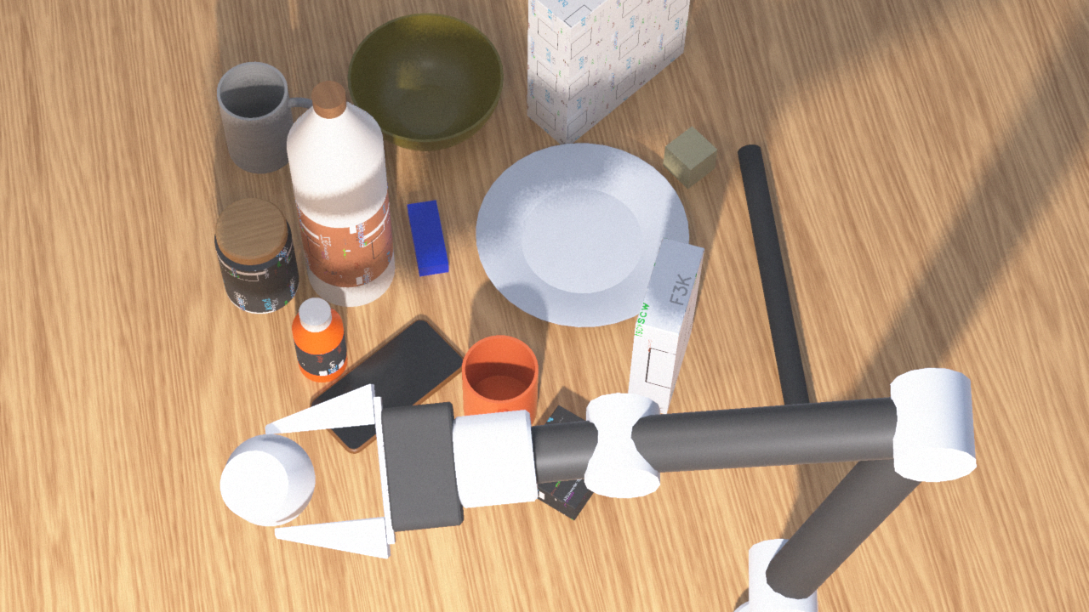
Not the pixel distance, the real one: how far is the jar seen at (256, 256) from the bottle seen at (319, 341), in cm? 10
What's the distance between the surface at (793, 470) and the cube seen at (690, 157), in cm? 35
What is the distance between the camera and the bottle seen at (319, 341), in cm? 203
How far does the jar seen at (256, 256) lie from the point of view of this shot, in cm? 204
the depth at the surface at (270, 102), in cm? 222
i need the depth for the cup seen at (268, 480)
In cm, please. 164
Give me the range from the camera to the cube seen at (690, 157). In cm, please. 219
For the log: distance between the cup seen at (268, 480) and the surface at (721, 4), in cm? 92
